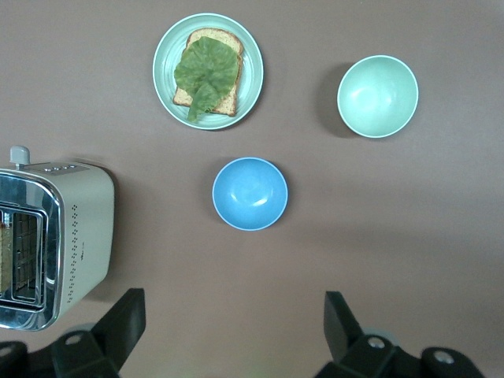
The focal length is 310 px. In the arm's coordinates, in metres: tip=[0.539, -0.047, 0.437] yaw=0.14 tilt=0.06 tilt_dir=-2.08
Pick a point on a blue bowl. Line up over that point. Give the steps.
Blue bowl: at (249, 193)
Going straight down, the gripper lands at: (257, 193)
Error right in the picture ≈ -0.016 m
Error up in the picture ≈ 0.001 m
Picture right, in the arm's axes = (cos(yaw), sin(yaw)) = (cos(0.14), sin(0.14)) = (0.990, 0.140)
Picture up, in the arm's axes = (-sin(yaw), cos(yaw)) = (-0.140, 0.990)
Move = error right × picture right + error up × picture up = -0.016 × (0.990, 0.140) + 0.001 × (-0.140, 0.990) = (-0.016, -0.001) m
New position = tip + move = (0.539, -0.047) + (-0.016, -0.001) = (0.523, -0.048) m
Length of the move = √((-0.016)² + (-0.001)²) = 0.016 m
Lined up to begin with (within 0.02 m)? 0.016 < 0.02, so yes
